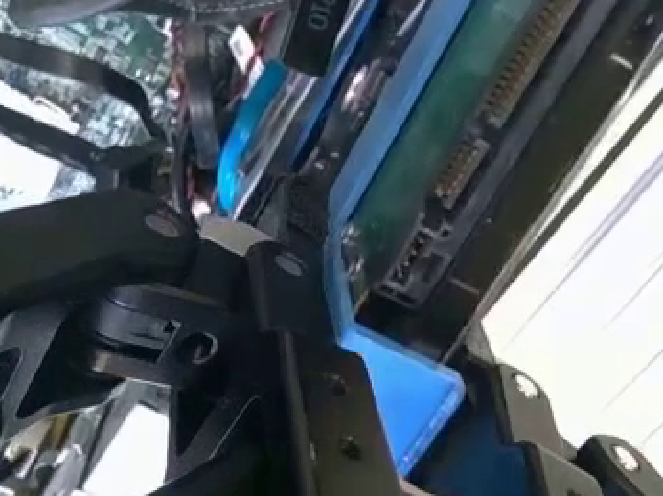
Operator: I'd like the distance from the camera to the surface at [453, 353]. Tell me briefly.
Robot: The depth at the surface at [453, 353] is 123 mm.
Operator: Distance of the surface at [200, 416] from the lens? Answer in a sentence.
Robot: The camera's distance to the surface at [200, 416] comes out to 106 mm.
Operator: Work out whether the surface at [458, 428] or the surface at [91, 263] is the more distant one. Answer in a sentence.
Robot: For the surface at [458, 428] versus the surface at [91, 263], the deeper object is the surface at [458, 428].
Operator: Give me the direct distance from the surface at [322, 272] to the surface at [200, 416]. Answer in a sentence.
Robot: The estimated distance from the surface at [200, 416] to the surface at [322, 272] is 30 mm.
